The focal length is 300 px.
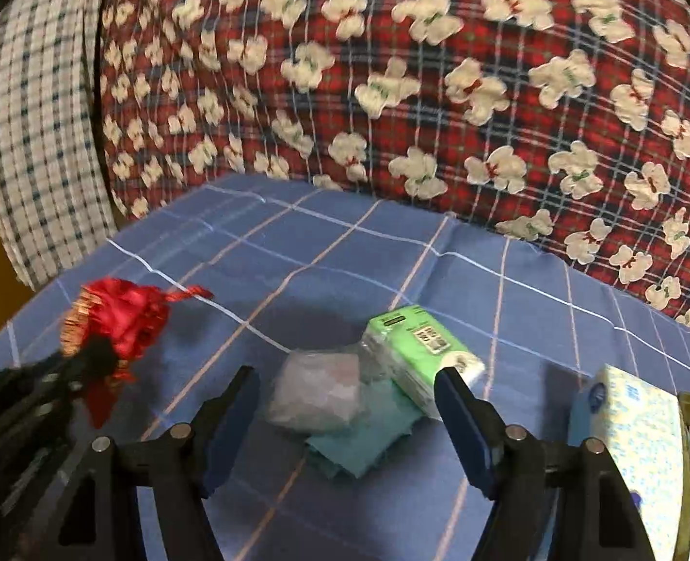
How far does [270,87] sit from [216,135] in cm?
18.8

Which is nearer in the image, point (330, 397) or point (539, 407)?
point (330, 397)

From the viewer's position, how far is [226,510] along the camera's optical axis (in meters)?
0.111

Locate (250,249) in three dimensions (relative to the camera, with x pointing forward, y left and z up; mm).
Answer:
(294, 96, 32)

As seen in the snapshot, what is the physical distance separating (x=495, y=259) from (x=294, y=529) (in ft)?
1.031

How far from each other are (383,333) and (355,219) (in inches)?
8.42

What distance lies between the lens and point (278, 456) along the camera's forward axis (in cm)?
14.0

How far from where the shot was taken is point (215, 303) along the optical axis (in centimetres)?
22.8

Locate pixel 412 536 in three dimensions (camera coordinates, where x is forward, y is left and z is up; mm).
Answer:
(106, -35, -129)

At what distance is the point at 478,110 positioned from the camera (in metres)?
0.265

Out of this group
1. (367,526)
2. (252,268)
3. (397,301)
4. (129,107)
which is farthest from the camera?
(129,107)

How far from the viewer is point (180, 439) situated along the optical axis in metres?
0.064

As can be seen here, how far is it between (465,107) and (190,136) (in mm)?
511

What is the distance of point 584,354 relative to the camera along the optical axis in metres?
0.204

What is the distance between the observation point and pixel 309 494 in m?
0.125

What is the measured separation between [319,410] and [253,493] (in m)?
0.060

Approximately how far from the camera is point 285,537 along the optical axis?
104mm

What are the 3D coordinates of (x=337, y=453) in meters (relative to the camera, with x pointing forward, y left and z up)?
(0.129, 0.004, -0.085)

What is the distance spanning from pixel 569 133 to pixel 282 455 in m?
0.394

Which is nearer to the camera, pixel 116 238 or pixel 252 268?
pixel 252 268

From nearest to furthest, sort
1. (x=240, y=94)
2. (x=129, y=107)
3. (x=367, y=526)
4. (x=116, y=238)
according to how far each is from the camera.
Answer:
(x=367, y=526)
(x=116, y=238)
(x=240, y=94)
(x=129, y=107)

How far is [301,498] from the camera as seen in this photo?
12.2cm

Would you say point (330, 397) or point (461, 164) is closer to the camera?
point (330, 397)
